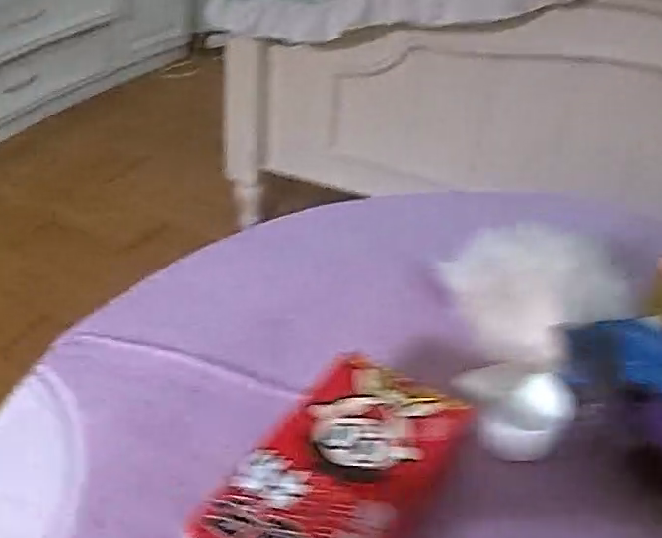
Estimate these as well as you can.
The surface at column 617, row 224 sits 342 mm from the camera.
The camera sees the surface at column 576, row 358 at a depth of 194 mm.
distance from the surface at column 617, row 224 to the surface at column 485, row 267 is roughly 166 mm
